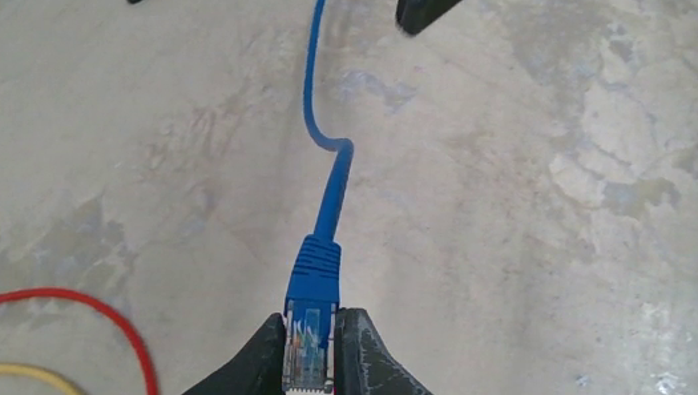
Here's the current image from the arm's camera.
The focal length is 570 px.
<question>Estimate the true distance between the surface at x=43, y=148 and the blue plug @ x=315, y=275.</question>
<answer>37.3 cm.</answer>
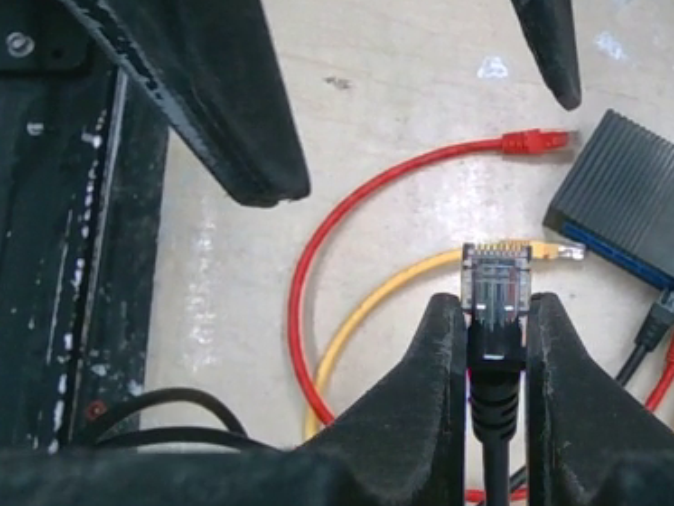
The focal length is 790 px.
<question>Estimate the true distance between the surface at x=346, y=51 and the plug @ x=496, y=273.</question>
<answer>35.0 cm.</answer>
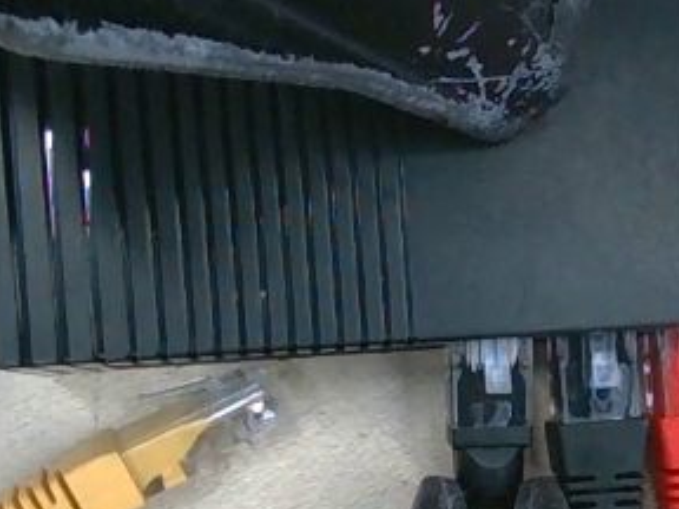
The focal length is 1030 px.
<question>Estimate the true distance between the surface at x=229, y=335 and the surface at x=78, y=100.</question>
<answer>3.3 cm.</answer>
